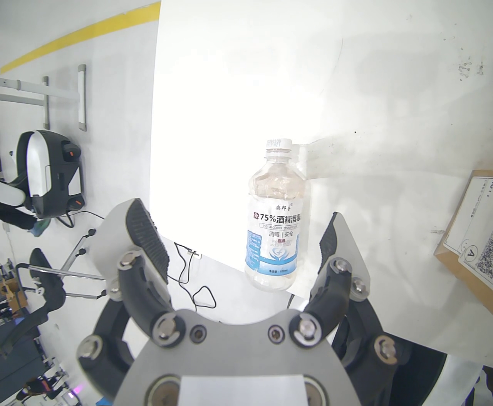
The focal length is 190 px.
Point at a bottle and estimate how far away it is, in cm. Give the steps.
Location: (274, 238)
Endpoints: (266, 290), (282, 139)
Apparent size = √((282 - 266)² + (290 - 139)²) = 152 px
Physical size ≈ 17.5 cm
Depth = focal length · physical size / apparent size = 190 · 17.5 / 152 = 21.9 cm
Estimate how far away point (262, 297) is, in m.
1.032
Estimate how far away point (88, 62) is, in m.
1.236
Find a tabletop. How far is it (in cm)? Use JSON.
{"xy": [365, 115], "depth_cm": 19.5}
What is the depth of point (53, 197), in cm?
131.3
